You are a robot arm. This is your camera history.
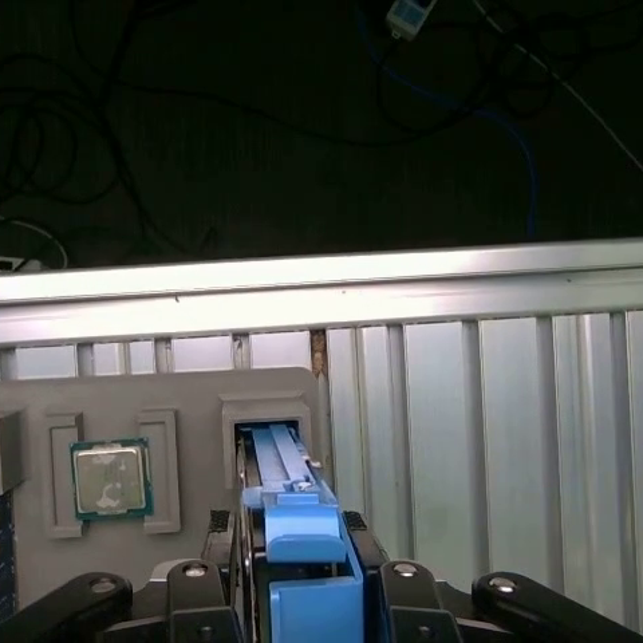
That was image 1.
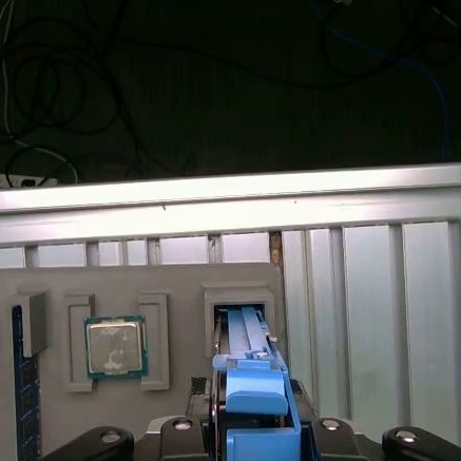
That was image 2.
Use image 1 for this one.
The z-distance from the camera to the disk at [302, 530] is 117 millimetres.
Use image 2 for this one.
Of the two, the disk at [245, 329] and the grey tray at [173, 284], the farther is the grey tray.
